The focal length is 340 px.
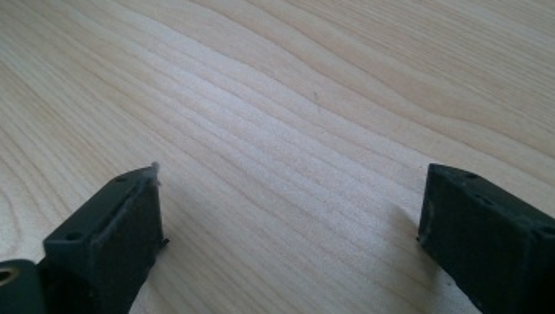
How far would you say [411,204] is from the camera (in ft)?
0.488

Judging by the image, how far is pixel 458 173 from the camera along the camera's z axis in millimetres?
95

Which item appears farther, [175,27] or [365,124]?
[175,27]

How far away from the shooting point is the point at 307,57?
18.6 cm

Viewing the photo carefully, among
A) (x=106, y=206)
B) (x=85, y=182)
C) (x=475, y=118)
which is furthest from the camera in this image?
(x=475, y=118)

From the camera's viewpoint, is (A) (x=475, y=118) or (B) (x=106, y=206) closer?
(B) (x=106, y=206)

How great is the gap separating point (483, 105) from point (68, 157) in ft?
0.663

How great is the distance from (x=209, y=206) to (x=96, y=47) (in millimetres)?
115

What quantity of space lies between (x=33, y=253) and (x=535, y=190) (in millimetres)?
214

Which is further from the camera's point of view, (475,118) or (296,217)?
(475,118)

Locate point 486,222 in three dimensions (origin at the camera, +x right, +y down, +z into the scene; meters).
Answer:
(0.046, 0.015, 0.078)

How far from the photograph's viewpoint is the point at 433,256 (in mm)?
101

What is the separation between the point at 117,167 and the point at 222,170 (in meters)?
0.048

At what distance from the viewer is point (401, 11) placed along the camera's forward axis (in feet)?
0.677

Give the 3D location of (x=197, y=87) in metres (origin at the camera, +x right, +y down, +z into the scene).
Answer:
(-0.041, -0.036, 0.173)

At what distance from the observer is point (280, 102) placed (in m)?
0.171

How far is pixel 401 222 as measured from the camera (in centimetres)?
14.5

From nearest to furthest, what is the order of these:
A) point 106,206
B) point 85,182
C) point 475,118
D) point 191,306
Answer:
point 106,206, point 191,306, point 85,182, point 475,118

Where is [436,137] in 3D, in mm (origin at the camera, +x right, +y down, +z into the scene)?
(75, -9, 165)

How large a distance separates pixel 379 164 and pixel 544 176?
0.074 m

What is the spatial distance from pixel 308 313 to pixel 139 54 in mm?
154

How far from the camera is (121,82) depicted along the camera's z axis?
0.173m

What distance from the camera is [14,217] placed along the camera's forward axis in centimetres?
13.7
